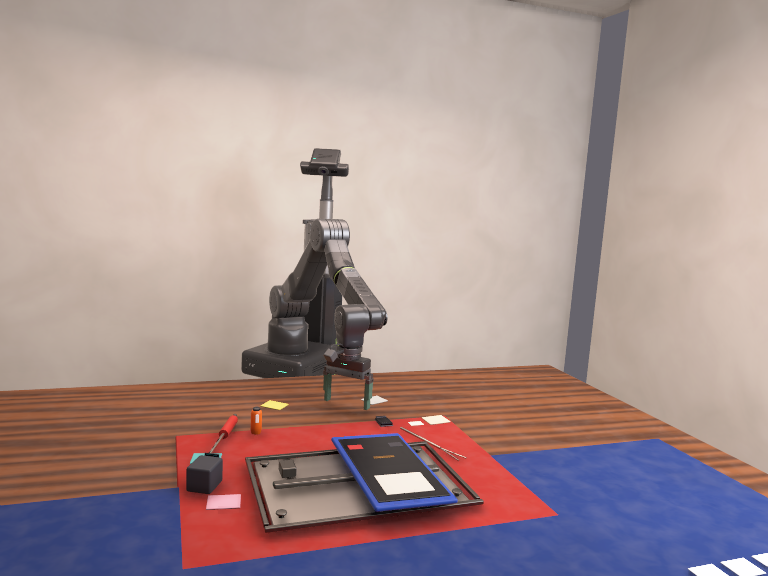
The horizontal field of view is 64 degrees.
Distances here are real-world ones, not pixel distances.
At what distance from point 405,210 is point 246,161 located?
795 millimetres

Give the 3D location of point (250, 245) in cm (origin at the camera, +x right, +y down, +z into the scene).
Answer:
(-61.0, -19.4, 282.1)

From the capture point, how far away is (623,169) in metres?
2.96

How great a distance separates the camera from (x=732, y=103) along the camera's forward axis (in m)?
2.39

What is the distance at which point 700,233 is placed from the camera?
2.54 m

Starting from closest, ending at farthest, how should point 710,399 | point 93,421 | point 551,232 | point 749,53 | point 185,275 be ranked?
point 93,421 < point 749,53 < point 710,399 < point 185,275 < point 551,232

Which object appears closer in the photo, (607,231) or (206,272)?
(206,272)

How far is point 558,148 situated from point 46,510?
288.5cm

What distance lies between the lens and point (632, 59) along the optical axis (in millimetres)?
2906

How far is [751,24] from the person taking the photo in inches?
91.16

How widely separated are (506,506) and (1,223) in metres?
2.30

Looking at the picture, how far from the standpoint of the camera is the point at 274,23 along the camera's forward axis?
2.69 metres

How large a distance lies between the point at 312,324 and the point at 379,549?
142.2 centimetres

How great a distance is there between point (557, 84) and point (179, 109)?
188.0 cm

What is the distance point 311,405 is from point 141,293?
4.507 ft

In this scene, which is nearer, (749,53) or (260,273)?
(749,53)

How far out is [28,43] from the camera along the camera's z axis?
2.41m

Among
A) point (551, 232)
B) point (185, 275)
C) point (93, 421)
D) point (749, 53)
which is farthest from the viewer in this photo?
point (551, 232)

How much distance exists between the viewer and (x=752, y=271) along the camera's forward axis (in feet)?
7.58

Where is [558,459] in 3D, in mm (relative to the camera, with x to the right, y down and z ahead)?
(398, 391, 1408)

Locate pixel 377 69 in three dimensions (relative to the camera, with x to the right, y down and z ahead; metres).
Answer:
(-0.030, -1.017, 2.874)

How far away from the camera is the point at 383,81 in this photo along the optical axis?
9.490 ft

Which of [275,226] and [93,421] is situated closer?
[93,421]
